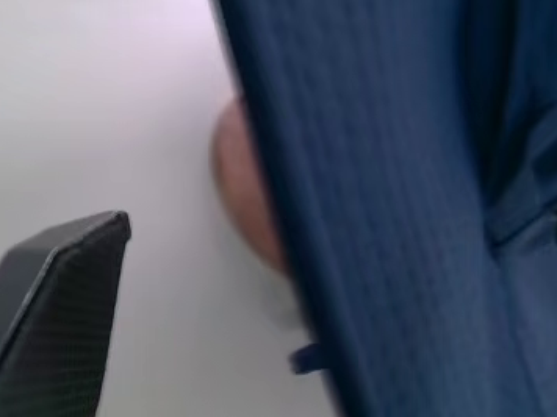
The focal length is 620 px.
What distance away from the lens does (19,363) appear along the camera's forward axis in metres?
0.063

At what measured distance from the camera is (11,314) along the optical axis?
0.065 metres

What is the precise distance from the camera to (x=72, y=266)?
7.6 centimetres

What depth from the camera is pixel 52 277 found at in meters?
0.071

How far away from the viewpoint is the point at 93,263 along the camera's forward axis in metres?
0.083

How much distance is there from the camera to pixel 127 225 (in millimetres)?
94

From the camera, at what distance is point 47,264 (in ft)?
0.237
